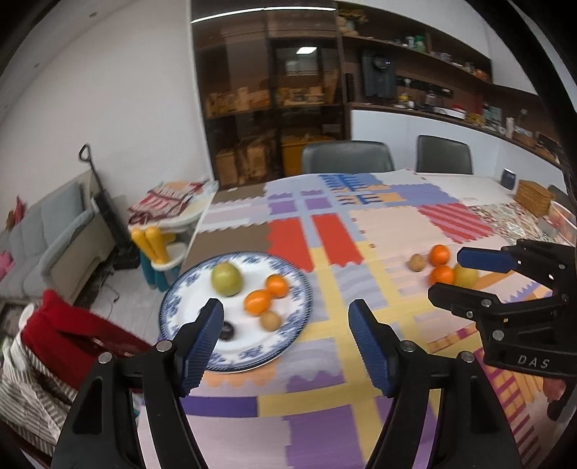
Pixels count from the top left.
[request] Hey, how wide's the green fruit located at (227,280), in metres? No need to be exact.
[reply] 0.05
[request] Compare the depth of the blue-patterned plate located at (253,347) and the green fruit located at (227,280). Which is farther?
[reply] green fruit
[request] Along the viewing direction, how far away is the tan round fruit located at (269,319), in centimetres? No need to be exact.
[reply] 25
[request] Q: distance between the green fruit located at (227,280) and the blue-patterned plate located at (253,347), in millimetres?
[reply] 101
